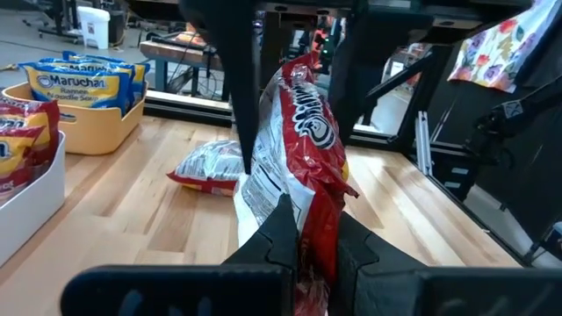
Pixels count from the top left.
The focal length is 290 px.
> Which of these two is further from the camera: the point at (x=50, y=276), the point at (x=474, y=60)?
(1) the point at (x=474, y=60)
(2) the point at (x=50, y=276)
(1) the point at (x=474, y=60)
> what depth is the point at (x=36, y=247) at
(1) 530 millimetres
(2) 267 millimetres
(2) 267 millimetres
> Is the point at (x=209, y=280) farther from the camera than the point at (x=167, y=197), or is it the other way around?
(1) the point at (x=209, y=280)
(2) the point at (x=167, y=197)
(2) the point at (x=167, y=197)
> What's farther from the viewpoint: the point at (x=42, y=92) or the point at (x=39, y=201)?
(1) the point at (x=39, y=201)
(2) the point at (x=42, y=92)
(2) the point at (x=42, y=92)
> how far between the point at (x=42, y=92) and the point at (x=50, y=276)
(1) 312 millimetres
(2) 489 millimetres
(1) 312 millimetres
